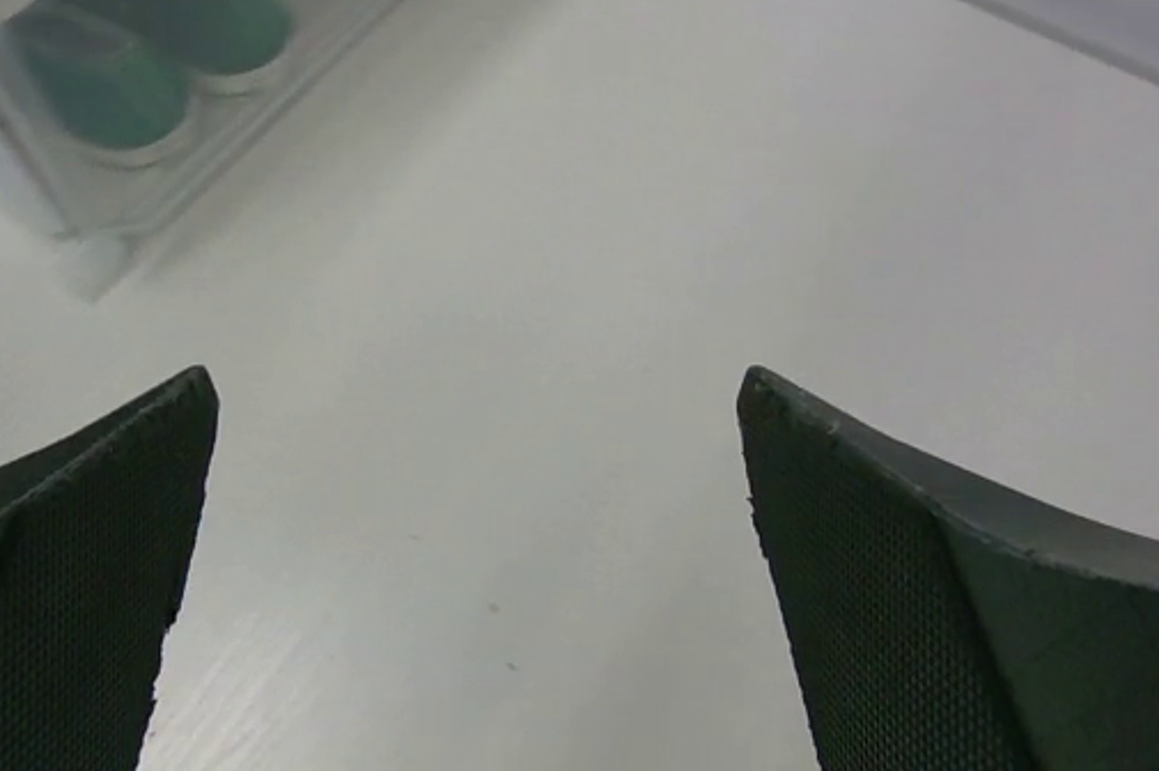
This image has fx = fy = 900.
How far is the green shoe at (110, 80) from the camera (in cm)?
44.8
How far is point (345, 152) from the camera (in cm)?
51.8
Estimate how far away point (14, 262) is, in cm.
47.7
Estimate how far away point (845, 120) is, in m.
0.536
